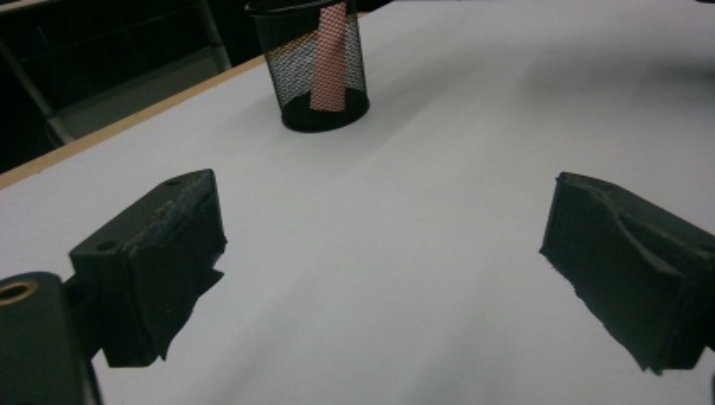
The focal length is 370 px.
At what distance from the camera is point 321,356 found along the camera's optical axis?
155mm

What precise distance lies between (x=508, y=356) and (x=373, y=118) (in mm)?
228

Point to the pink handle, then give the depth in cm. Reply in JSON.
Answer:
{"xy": [331, 58], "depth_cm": 28.5}

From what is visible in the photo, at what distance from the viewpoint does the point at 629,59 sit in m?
0.342

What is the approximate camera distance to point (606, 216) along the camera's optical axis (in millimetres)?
74

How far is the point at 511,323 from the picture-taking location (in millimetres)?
154

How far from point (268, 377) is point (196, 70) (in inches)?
73.33

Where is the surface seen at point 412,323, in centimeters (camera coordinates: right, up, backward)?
(2.4, -5.3, -16.2)

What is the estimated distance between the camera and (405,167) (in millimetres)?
257

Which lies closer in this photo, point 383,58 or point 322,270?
point 322,270

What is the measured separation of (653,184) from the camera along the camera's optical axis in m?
0.208

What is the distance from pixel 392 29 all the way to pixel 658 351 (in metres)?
0.544

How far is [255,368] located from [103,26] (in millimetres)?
1761

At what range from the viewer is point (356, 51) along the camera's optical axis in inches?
11.88

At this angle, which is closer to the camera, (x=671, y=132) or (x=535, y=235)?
(x=535, y=235)

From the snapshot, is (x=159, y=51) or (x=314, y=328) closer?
(x=314, y=328)

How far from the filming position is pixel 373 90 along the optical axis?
369 mm

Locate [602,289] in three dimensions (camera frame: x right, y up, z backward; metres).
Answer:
(0.052, -0.018, -0.077)
